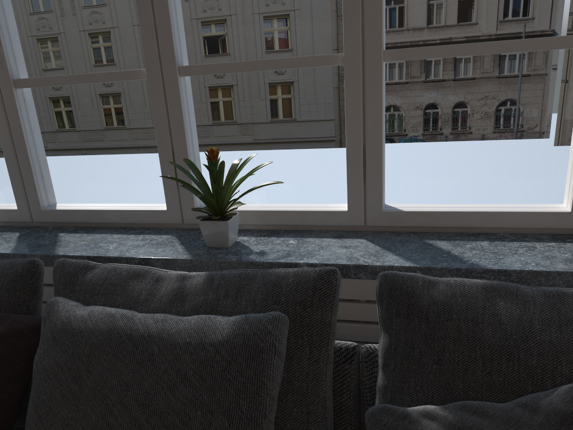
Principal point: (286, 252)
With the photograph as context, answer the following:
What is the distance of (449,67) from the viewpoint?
5017cm

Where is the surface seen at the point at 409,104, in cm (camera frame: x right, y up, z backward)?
(1314, 1573, -5269)

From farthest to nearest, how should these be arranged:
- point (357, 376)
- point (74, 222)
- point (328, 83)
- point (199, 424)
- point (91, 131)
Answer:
point (91, 131) → point (328, 83) → point (74, 222) → point (357, 376) → point (199, 424)

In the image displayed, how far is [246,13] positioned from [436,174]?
2731 cm

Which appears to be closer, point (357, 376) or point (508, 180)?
point (357, 376)

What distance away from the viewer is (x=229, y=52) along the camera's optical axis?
55.5m

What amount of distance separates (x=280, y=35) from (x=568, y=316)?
5787cm

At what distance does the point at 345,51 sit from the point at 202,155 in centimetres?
5822

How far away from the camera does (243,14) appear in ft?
177

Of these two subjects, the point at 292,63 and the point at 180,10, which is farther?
the point at 180,10

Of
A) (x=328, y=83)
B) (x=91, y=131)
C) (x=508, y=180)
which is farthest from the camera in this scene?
(x=91, y=131)

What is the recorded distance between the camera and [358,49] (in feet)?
4.97

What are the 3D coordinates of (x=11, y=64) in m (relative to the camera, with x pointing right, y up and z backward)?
(-9.48, 6.46, -17.05)

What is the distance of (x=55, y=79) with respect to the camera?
5.99 ft

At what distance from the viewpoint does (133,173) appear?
53.8 metres

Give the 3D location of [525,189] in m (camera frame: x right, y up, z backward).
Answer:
(19.44, 5.10, -40.30)

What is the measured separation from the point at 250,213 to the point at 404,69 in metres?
55.1

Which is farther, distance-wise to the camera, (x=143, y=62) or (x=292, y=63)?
(x=143, y=62)

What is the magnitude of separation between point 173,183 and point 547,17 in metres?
53.7

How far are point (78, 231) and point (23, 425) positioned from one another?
0.78 m

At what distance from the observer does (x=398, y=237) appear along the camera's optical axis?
163cm

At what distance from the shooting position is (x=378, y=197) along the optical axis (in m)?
1.66

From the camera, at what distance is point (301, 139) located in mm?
56428
